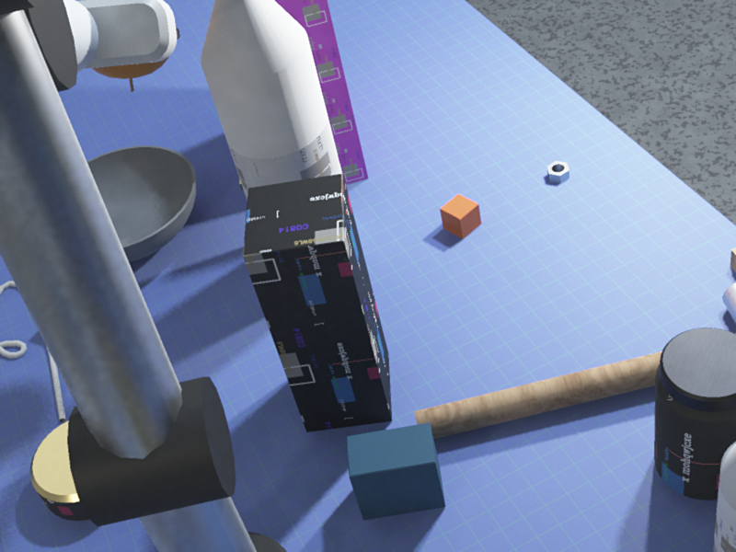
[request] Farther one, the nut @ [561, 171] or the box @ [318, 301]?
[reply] I'd go with the nut.
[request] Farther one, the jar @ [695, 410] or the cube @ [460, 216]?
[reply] I'd go with the cube.
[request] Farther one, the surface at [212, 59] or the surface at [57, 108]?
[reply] I'd go with the surface at [212, 59].
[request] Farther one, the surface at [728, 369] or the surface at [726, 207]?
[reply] I'd go with the surface at [726, 207].
